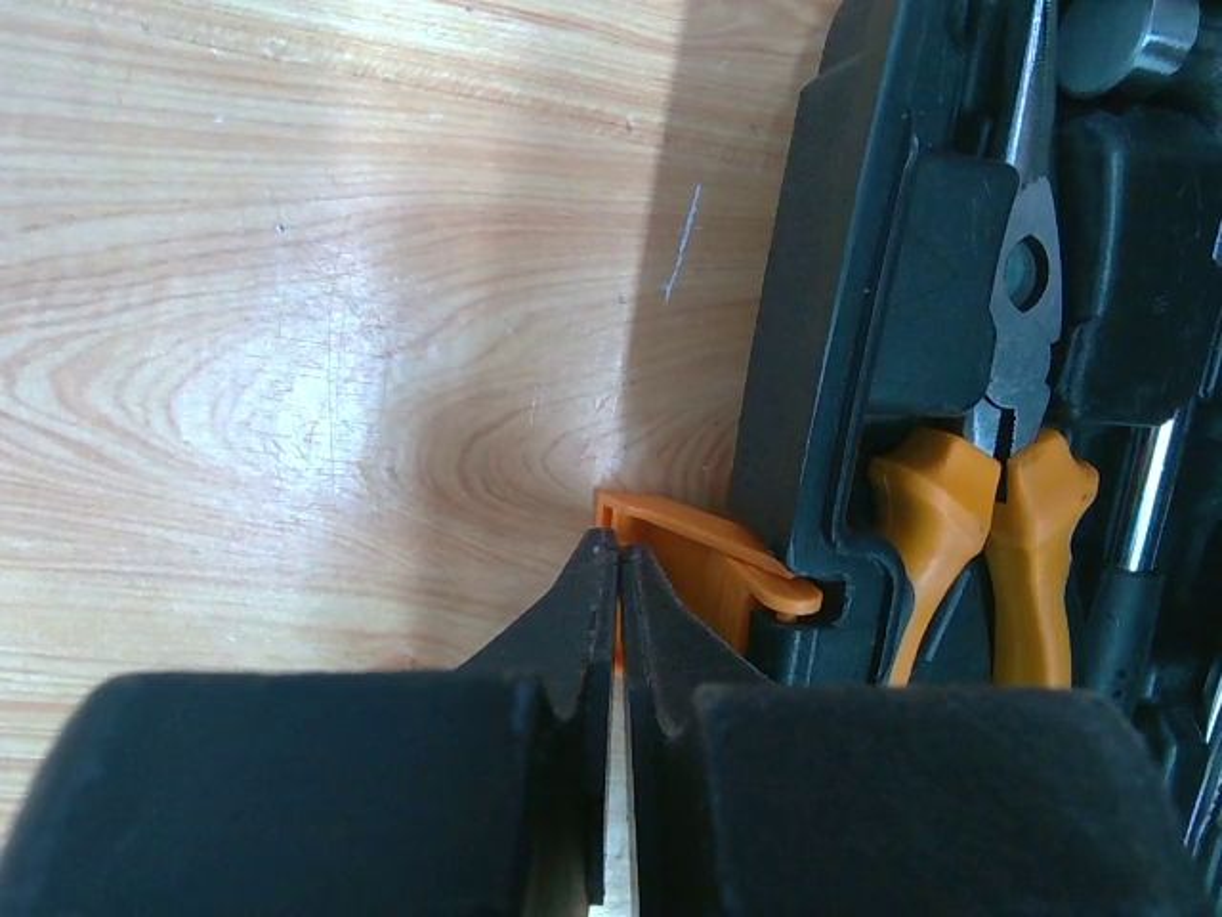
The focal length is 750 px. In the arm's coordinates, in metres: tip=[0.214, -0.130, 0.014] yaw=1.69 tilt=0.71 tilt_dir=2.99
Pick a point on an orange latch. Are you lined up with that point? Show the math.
Orange latch: at (722, 572)
Going straight down, the gripper lands at: (611, 546)
Error right in the image: about 0.014 m
Error up in the image: about 0.003 m
Image right, in the arm's axes = (cos(yaw), sin(yaw)) = (cos(1.69), sin(1.69)) = (-0.119, 0.993)
Image up, in the arm's axes = (-sin(yaw), cos(yaw)) = (-0.993, -0.119)
Move = error right * image right + error up * image up = 0.014 * (-0.119, 0.993) + 0.003 * (-0.993, -0.119) = (-0.005, 0.014) m
Goal = tip + move = (0.214, -0.130) + (-0.005, 0.014) = (0.209, -0.116) m
Distance to move = sqrt((-0.005)^2 + 0.014^2) = 0.015 m
Lined up (within 0.02 m)? 0.015 < 0.02, so yes
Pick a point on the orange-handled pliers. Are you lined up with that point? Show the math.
Orange-handled pliers: at (999, 488)
Going straight down, the gripper lands at: (611, 546)
Error right in the image: about 0.068 m
Error up in the image: about 0.017 m
Image right, in the arm's axes = (cos(yaw), sin(yaw)) = (cos(1.69), sin(1.69)) = (-0.119, 0.993)
Image up, in the arm's axes = (-sin(yaw), cos(yaw)) = (-0.993, -0.119)
Move = error right * image right + error up * image up = 0.068 * (-0.119, 0.993) + 0.017 * (-0.993, -0.119) = (-0.025, 0.066) m
Goal = tip + move = (0.214, -0.130) + (-0.025, 0.066) = (0.189, -0.064) m
Distance to move = sqrt((-0.025)^2 + 0.066^2) = 0.071 m
Lined up (within 0.02 m)? 0.071 >= 0.02, so no
